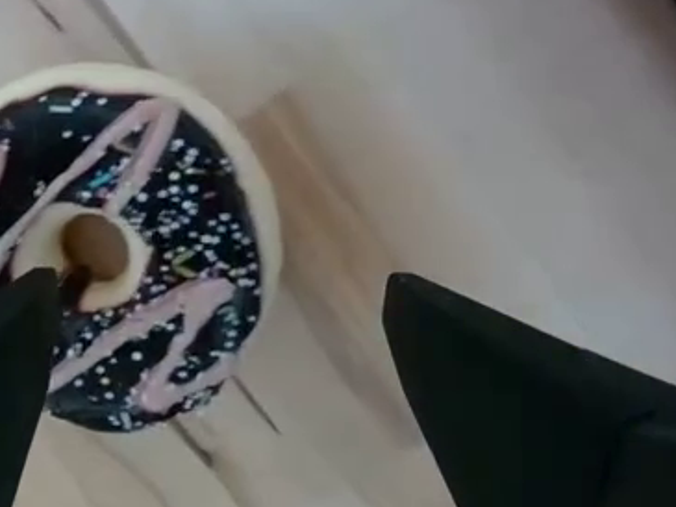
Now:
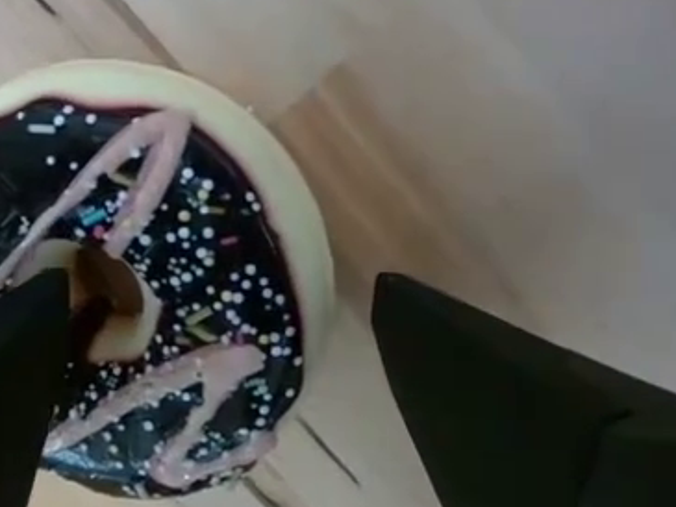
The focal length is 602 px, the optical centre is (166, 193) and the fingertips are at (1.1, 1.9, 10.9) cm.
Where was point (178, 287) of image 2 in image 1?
[167, 234]
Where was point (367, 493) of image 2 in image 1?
[285, 441]
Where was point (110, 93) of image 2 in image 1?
[117, 83]
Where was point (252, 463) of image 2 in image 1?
[220, 384]
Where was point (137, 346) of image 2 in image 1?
[127, 291]
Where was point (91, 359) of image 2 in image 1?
[83, 310]
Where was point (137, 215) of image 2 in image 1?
[136, 177]
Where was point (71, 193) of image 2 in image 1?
[82, 160]
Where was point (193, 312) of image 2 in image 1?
[178, 254]
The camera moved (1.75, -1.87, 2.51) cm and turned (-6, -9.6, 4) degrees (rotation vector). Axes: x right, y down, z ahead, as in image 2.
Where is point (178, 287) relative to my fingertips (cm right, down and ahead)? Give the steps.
Same point in image 1: (167, 234)
Lens distortion: small
Corrected for the turn = (167, 234) rotated by (6, 9.6, -4) degrees = (269, 167)
Shift in y = 167 - 287 = -120 px
Pixels from centre = 167 - 193 = -26 px
Depth = (focal length * move down - pixels from centre * move ahead) / shift = (602 * (-1.87) - (-26) * 2.51) / (-120) = (-1125.74 - (-65.26)) / (-120) = -1060.48 / (-120) = 8.8 cm
Right of the camera = (x - centre x) * depth / focal length = (178 - 166) * 8.8 / 602 = 0.2 cm
Down from the camera = (y - centre y) * depth / focal length = (287 - 193) * 8.8 / 602 = 1.4 cm
From the fingertips = (right, down, depth) - fingertips = (0.2, 1.4, 8.8) - (1.1, 1.9, 10.9) = (-0.9, -0.5, -2.1) cm
Would closing now pinch that exact spot? maybe
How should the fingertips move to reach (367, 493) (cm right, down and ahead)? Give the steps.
Same point in image 1: (285, 441)
Lens distortion: small
Corrected for the turn = (285, 441) rotated by (6, 9.6, -4) degrees = (403, 368)
Shift in y = 368 - 493 = -125 px
Pixels from centre = 368 - 193 = 175 px
Depth = (focal length * move down - pixels from centre * move ahead) / shift = (602 * (-1.87) - 175 * 2.51) / (-125) = (-1125.74 - 439.25) / (-125) = -1564.99 / (-125) = 12.5 cm
Right of the camera = (x - centre x) * depth / focal length = (367 - 166) * 12.5 / 602 = 4.2 cm
Down from the camera = (y - centre y) * depth / focal length = (493 - 193) * 12.5 / 602 = 6.2 cm
From the fingertips = (right, down, depth) - fingertips = (4.2, 6.2, 12.5) - (1.1, 1.9, 10.9) = (3.1, 4.3, 1.6) cm
Would closing now pinch that exact spot? no
